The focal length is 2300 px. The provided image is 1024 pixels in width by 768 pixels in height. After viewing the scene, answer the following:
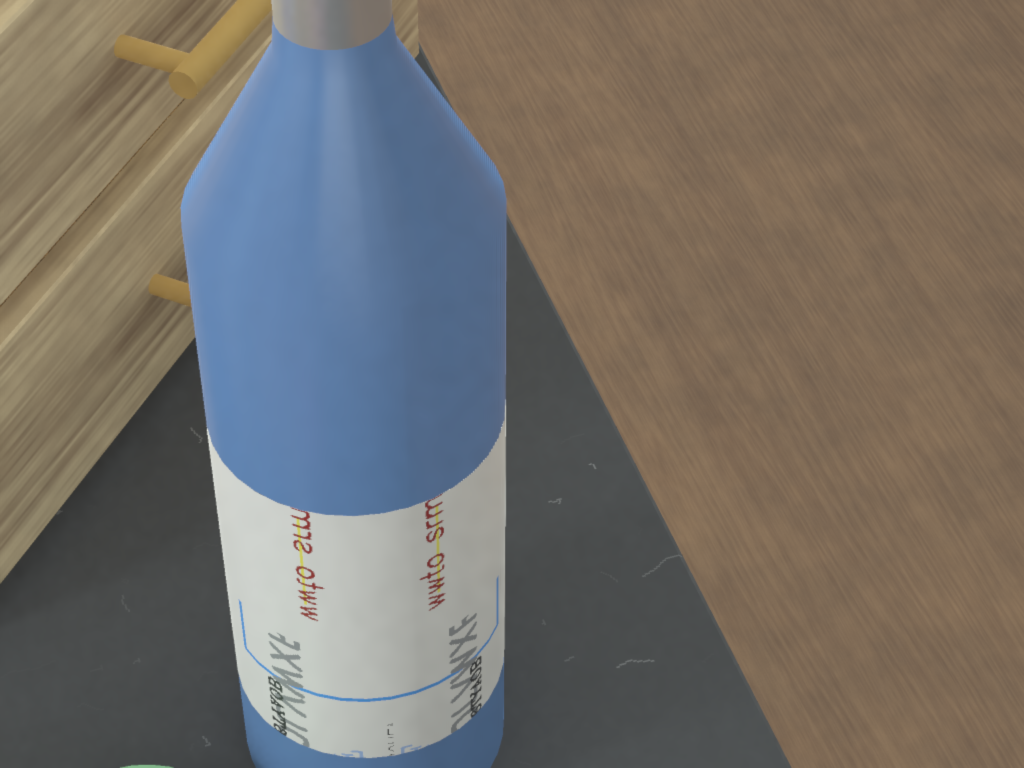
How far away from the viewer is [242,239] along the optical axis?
0.593 m

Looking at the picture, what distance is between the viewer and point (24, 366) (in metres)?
0.780

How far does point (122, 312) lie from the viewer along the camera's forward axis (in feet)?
2.741

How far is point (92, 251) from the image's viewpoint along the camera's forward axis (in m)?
0.800

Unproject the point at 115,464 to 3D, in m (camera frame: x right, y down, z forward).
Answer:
(-0.150, 0.030, 0.870)

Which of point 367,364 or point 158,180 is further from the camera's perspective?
point 158,180

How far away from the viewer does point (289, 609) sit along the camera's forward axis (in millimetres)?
683

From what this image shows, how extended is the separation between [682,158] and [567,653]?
46.62 inches

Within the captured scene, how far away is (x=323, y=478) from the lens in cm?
63.5

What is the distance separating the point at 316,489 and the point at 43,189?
18.0 centimetres

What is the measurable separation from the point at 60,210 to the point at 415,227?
8.71 inches

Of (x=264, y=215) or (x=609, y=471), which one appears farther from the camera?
(x=609, y=471)

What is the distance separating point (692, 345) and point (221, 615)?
3.305 ft

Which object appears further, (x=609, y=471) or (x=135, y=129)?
(x=609, y=471)

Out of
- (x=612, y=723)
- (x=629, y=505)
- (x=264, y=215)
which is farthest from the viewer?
(x=629, y=505)

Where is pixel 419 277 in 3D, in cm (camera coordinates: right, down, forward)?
(-2.4, -2.7, 59.4)

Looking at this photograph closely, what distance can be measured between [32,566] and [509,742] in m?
0.190

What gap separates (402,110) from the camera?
1.913 feet

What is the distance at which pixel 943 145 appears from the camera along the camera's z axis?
6.445 ft

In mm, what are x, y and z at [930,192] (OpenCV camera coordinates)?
(349, -160, 1921)

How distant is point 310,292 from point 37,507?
0.875 ft

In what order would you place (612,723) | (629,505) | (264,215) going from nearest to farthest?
1. (264,215)
2. (612,723)
3. (629,505)

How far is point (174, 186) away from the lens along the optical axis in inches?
33.22
